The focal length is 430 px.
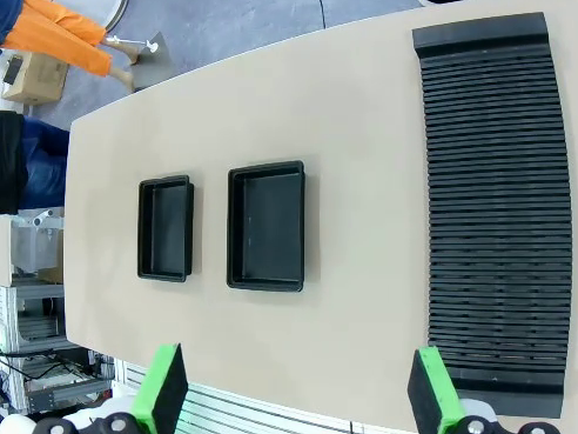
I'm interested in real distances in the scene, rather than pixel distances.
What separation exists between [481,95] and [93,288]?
90.0 centimetres

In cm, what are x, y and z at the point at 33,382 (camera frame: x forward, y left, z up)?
(171.9, 129.1, -81.5)

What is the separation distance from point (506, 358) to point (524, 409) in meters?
0.07

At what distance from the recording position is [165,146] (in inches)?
31.78

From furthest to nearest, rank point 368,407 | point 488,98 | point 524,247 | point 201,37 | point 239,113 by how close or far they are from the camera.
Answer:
1. point 201,37
2. point 239,113
3. point 368,407
4. point 488,98
5. point 524,247

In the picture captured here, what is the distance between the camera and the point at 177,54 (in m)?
2.13

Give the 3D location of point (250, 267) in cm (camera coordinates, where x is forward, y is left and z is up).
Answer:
(67.1, 6.2, -8.1)

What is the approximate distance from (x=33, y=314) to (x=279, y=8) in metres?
2.29

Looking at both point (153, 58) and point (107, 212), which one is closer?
point (107, 212)

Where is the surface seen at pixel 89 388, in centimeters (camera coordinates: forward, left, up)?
(195.6, 108.0, -91.3)

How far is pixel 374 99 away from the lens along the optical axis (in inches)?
22.72

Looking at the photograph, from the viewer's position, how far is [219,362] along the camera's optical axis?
2.291 ft

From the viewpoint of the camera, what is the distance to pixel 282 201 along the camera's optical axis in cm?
64.8

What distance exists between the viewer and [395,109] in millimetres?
560

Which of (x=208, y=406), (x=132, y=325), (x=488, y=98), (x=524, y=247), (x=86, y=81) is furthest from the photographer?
(x=86, y=81)

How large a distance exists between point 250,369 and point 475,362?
0.36 metres

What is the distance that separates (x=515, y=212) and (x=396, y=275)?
0.18 m

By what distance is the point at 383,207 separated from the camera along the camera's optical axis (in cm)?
56.1

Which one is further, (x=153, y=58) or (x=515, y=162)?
(x=153, y=58)

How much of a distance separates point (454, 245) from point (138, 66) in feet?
7.70

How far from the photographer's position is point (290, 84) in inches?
25.79

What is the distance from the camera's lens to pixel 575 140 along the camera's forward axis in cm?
42.5

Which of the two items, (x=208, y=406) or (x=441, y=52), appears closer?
(x=441, y=52)
